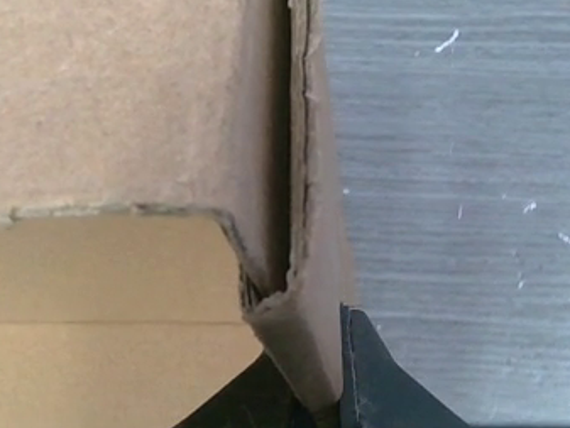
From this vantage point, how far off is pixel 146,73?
75 mm, roughly.
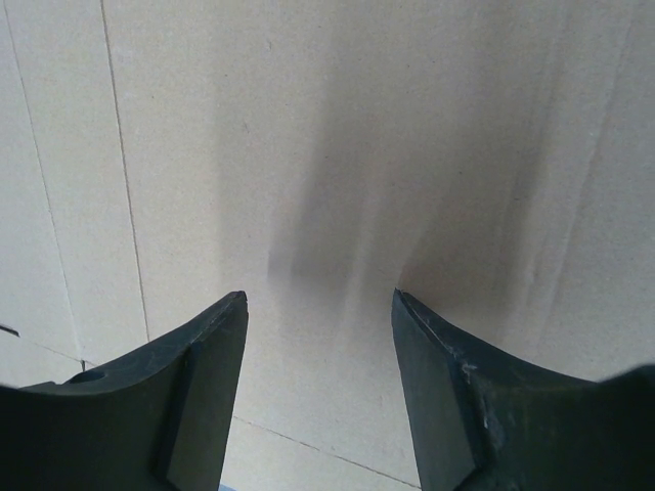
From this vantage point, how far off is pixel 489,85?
116 mm, roughly.
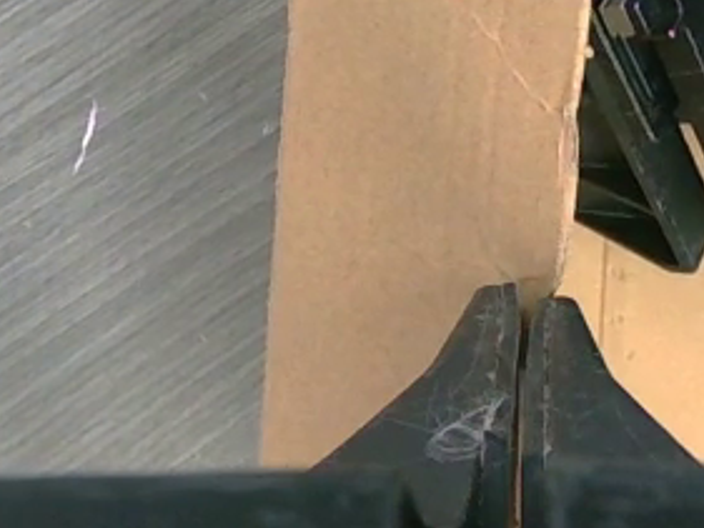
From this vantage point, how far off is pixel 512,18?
141 mm, roughly.
